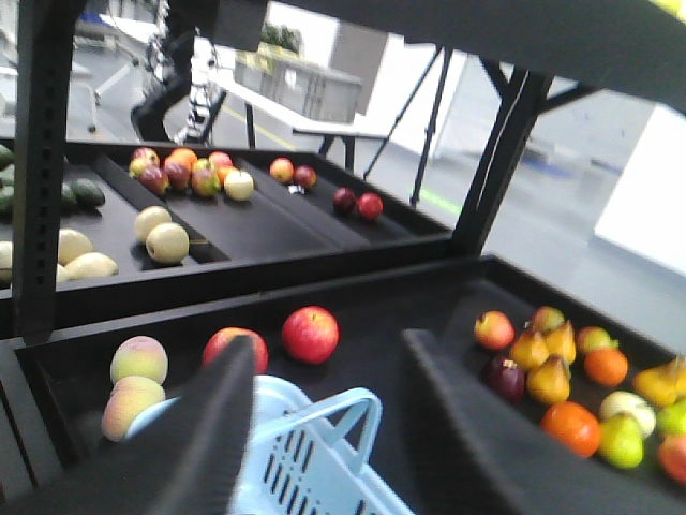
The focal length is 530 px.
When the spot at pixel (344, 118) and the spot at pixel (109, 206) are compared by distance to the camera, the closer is the spot at pixel (109, 206).
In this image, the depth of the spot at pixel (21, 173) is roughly 2 feet.
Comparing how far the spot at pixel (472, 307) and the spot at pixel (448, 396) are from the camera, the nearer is the spot at pixel (448, 396).
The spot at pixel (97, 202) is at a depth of 4 feet.
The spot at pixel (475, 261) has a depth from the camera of 4 feet.
